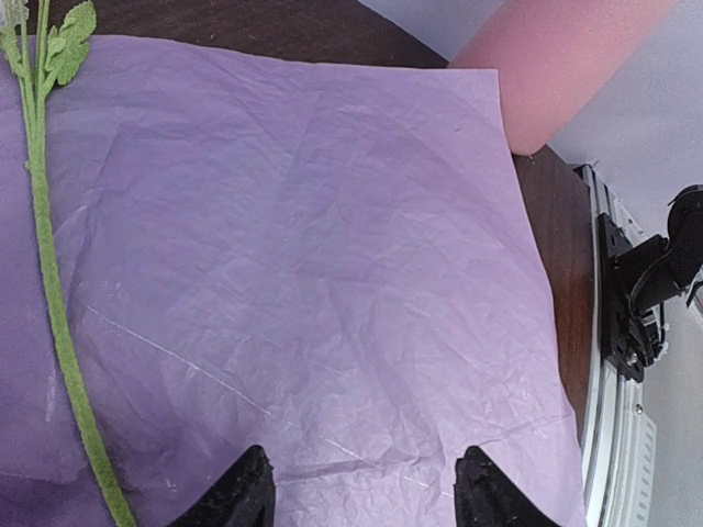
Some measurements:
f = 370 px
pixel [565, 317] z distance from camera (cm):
25.5
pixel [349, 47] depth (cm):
29.2
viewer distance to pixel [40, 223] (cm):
11.7
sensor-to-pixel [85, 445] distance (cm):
9.7
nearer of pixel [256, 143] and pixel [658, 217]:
pixel [256, 143]
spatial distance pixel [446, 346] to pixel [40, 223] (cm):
20.0
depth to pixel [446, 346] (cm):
17.8
